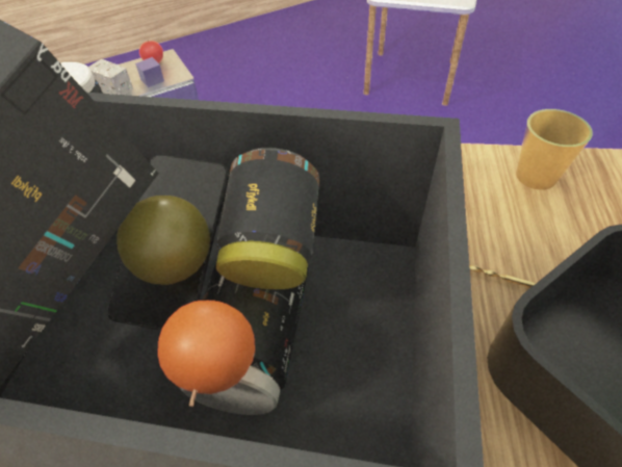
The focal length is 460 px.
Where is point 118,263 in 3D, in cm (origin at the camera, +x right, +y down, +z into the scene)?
(-21.8, 3.4, 52.1)

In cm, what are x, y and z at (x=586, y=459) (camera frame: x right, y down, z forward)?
(21.6, 17.7, 36.8)

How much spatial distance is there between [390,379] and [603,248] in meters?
0.246

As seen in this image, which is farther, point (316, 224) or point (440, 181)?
point (316, 224)

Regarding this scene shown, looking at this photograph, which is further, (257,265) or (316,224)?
(316,224)

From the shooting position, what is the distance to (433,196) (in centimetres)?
42.2

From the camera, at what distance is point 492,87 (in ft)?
7.505

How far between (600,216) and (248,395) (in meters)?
0.457

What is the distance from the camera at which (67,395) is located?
42.5cm

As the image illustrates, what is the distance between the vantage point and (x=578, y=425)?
0.355 m

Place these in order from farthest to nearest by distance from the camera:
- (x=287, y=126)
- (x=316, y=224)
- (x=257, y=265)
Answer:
(x=316, y=224)
(x=287, y=126)
(x=257, y=265)

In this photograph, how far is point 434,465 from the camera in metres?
0.284

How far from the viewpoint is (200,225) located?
36.4cm

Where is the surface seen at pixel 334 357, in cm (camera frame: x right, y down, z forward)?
(2.2, 11.8, 44.3)

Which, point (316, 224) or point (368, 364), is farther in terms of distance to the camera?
point (316, 224)

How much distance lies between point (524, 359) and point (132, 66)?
5.386ft

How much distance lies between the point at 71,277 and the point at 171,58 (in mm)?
1510

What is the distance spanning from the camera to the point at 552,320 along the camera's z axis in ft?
1.517

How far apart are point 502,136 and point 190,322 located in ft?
6.673

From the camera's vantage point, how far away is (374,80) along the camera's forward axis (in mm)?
2357

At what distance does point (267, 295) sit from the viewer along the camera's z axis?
390 millimetres

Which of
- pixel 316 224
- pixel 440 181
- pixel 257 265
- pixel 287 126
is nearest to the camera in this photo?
pixel 257 265

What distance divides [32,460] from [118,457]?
10.8 cm
